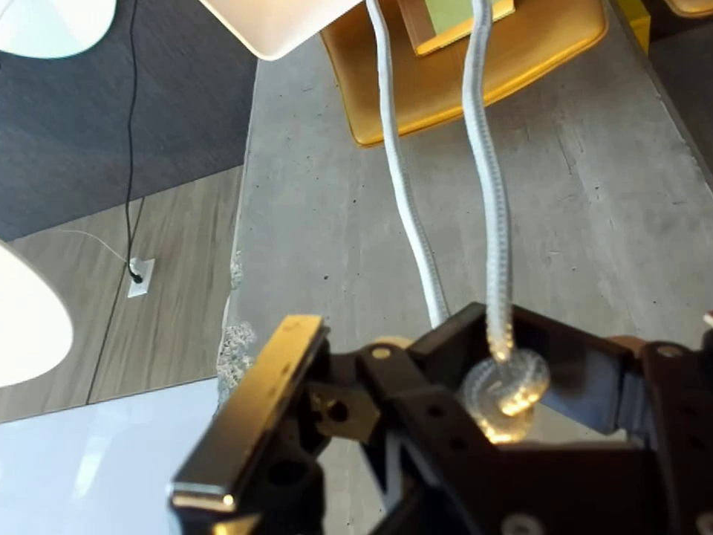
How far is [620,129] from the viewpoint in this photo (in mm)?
761

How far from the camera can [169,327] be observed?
5.930 ft

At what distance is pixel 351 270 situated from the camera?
83.4 centimetres

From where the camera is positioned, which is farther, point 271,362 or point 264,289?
point 264,289

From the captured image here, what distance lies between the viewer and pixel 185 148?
1.981 metres

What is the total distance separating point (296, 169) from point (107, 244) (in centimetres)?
143.0

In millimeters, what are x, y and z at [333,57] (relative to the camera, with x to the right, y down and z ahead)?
(-35, -325, 850)

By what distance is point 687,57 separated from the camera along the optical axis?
5.070 feet

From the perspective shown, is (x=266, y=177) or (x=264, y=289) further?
(x=266, y=177)

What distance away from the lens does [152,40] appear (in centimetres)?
163.8

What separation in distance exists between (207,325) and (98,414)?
0.407 meters

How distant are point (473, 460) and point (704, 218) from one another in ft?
2.311

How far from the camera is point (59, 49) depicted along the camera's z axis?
166.0cm

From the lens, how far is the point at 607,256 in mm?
673

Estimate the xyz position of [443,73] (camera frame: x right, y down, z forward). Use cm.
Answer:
(11.5, -25.4, 71.0)

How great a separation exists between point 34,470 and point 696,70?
2.261m

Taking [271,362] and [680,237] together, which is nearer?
[271,362]
